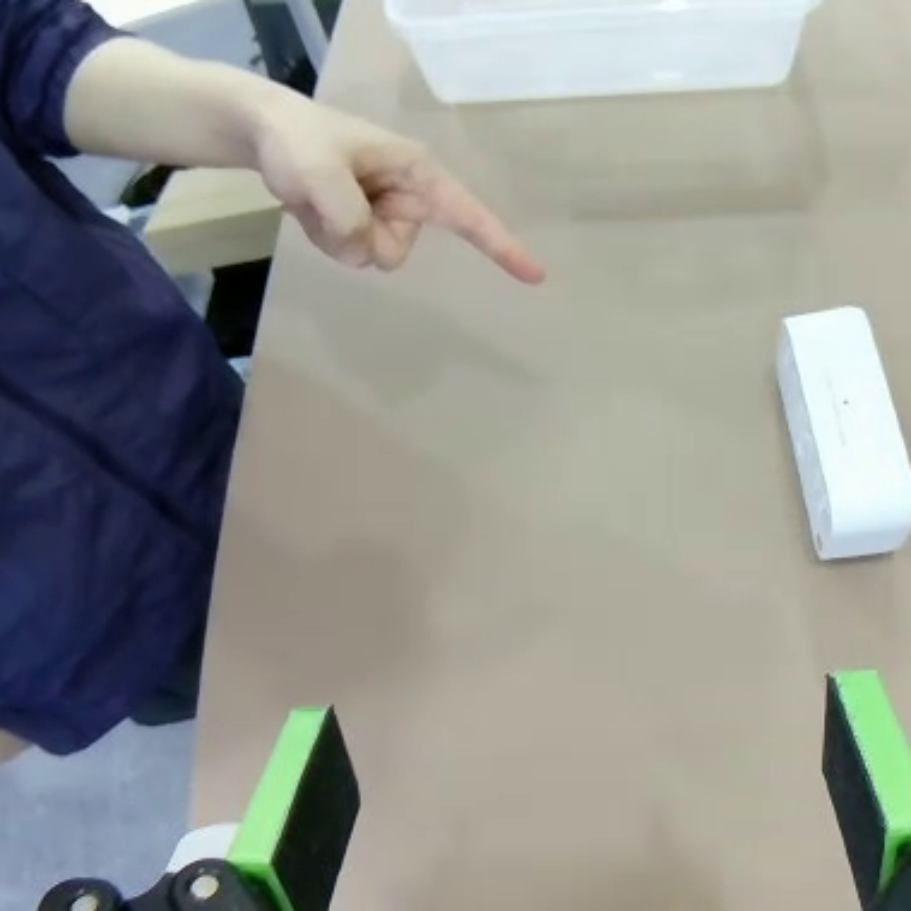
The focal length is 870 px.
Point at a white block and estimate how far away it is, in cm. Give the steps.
Position in the image: (844, 429)
Edge pixels: (819, 313), (873, 555)
Size in pixels = sqrt((873 - 819)^2 + (555 - 313)^2) = 248 px
Real size: about 13.9 cm
Depth = focal length * real size / size in pixels = 870 * 13.9 / 248 = 48.8 cm
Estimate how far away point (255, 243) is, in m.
1.611
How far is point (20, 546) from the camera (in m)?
0.454
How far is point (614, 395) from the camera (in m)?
0.548
